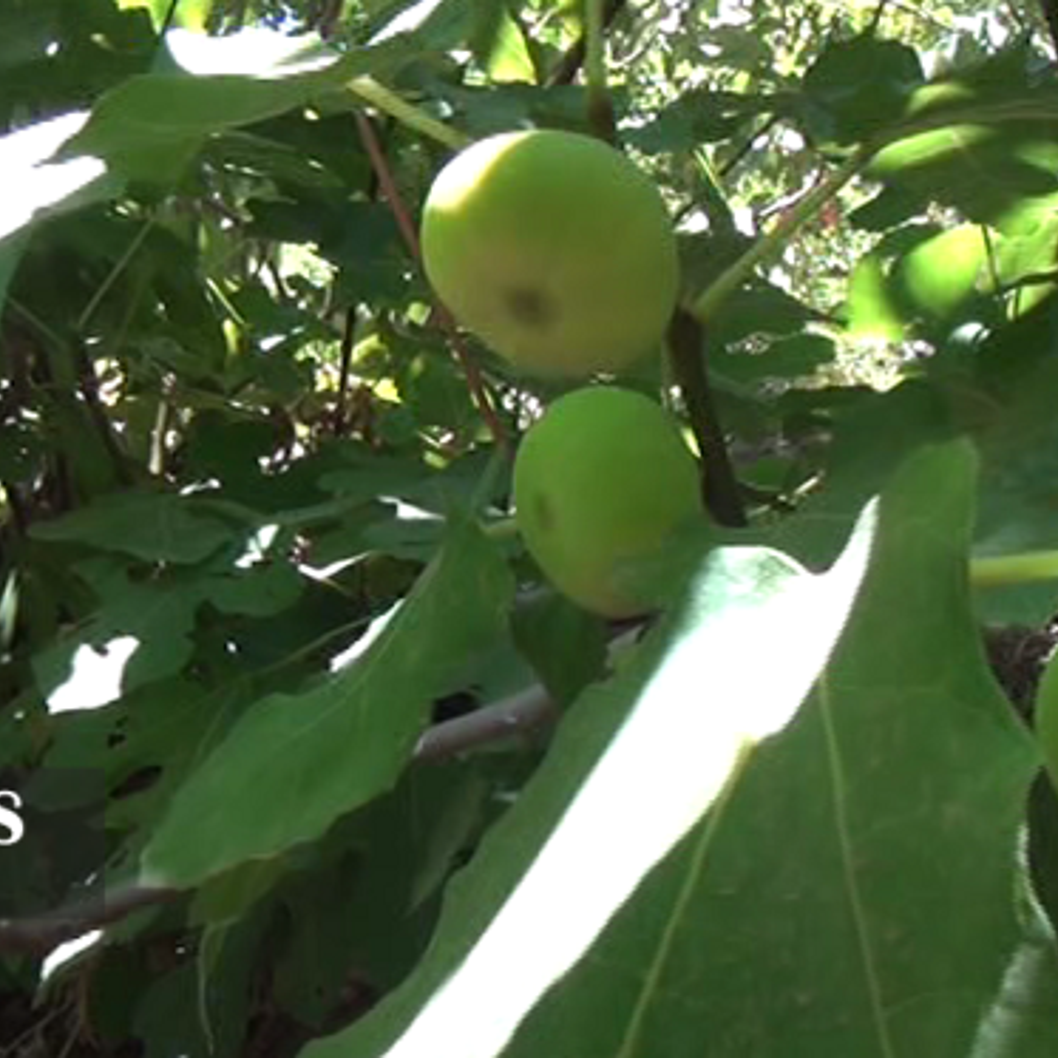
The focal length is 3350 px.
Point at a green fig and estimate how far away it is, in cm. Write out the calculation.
Pixel: (551, 253)
Opposite edges: (443, 168), (659, 333)
Size in pixels = √((659 − 443)² + (333 − 168)²) = 272 px
Actual size ≈ 4.7 cm
Depth = focal length × actual size / size in pixels = 3350 × 4.7 / 272 = 57.9 cm
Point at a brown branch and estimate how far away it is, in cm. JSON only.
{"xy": [97, 906], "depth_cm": 88.1}
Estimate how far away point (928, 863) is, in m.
0.456
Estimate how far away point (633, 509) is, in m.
0.579
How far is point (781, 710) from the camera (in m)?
0.477
